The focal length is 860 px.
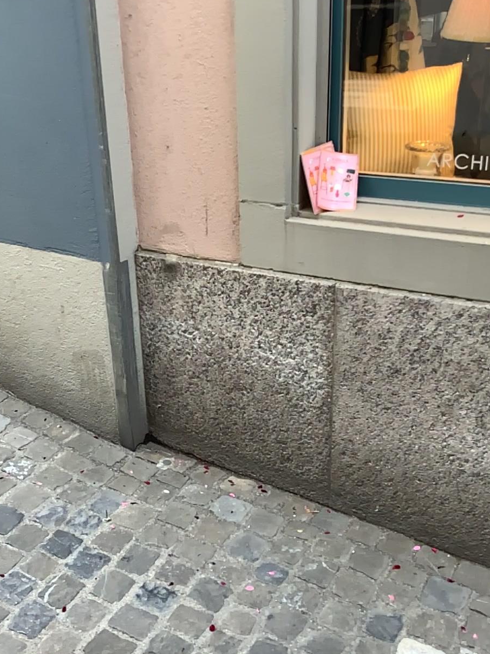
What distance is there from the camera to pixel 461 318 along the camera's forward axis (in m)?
2.05

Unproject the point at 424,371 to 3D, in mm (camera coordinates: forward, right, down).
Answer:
(2138, 441, 109)

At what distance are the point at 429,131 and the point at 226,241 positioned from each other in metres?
0.60

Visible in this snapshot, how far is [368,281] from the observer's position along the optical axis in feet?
7.00

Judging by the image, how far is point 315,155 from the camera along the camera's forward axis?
213 cm

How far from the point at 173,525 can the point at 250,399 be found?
0.41 metres

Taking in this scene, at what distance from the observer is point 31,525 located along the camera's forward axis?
7.45ft

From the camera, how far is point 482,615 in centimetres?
207

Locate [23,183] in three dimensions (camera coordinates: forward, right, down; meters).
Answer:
(2.46, -0.63, -0.41)

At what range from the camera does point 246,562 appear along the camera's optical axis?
2.20m

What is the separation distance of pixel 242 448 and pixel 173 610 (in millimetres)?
591

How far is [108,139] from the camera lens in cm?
225

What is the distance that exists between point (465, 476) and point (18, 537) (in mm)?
1164

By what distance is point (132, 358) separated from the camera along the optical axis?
2547 mm

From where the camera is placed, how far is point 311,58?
208cm

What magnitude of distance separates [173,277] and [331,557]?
876 mm

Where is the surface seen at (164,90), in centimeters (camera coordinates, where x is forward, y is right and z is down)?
(223, -20, -60)
